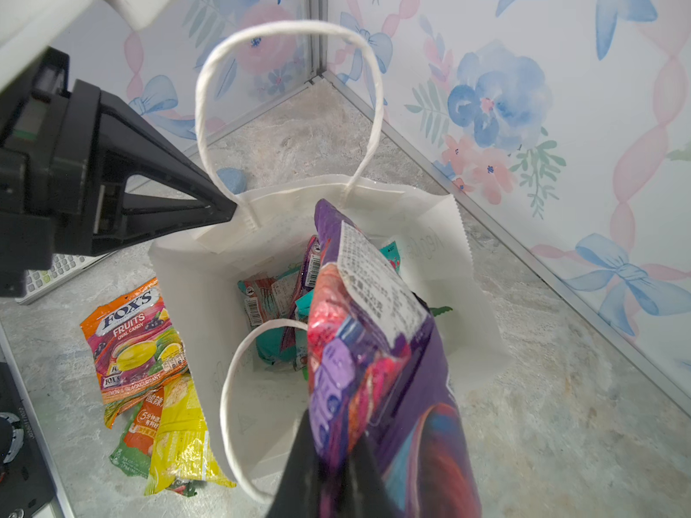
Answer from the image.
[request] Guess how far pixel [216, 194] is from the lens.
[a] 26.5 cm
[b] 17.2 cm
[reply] b
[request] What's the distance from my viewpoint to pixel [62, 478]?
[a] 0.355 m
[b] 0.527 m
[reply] a
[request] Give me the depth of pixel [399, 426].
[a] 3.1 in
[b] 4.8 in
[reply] a
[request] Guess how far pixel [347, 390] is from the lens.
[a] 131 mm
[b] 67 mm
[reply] b
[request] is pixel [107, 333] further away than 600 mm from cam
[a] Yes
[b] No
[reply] b
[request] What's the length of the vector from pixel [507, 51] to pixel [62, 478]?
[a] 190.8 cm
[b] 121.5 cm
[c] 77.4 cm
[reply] c
